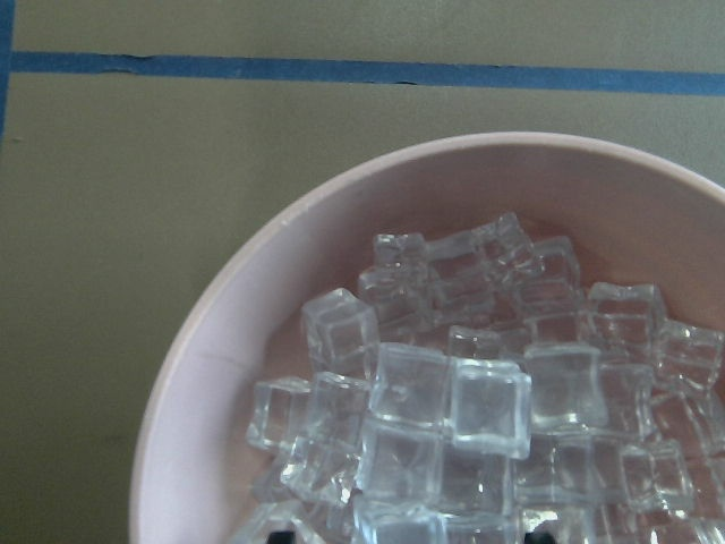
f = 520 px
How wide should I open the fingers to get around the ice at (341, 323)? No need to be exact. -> The ice at (341, 323): about 3 cm.
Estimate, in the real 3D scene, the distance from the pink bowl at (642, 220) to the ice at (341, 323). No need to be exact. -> Estimated: 10 cm.
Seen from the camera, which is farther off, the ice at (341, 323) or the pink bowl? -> My answer is the ice.
